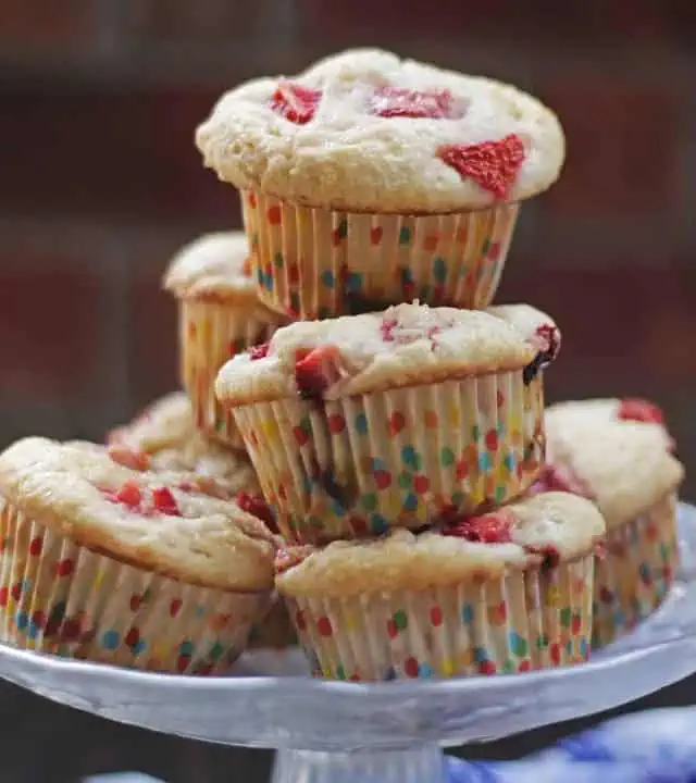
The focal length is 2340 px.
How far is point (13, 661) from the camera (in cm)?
48.0
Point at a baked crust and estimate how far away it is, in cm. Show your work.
Pixel: (375, 140)
Opposite edges: (196, 137), (561, 140)
Size in the image = √((561 - 196)² + (140 - 137)²) = 365 px
Actual size ≈ 8.0 cm
Distance = focal length × actual size / size in the image = 2340 × 8.0 / 365 = 51.3 cm
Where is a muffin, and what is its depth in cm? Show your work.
Pixel: (378, 181)
Opposite edges: (219, 177), (558, 174)
Size in the image = √((558 - 219)² + (177 - 174)²) = 339 px
Actual size ≈ 7.5 cm
Distance = focal length × actual size / size in the image = 2340 × 7.5 / 339 = 51.8 cm
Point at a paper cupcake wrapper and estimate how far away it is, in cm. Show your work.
Pixel: (395, 454)
Opposite edges: (258, 475), (543, 432)
Size in the image = √((543 - 258)² + (475 - 432)²) = 288 px
Actual size ≈ 6.2 cm
Distance = focal length × actual size / size in the image = 2340 × 6.2 / 288 = 50.4 cm
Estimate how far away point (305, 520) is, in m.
0.506
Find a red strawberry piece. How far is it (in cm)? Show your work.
Pixel: (415, 103)
Opposite edges: (372, 100), (464, 108)
Size in the image = √((464 - 372)² + (108 - 100)²) = 92 px
Actual size ≈ 2.1 cm
Distance = focal length × actual size / size in the image = 2340 × 2.1 / 92 = 53.4 cm
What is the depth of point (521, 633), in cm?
50.2
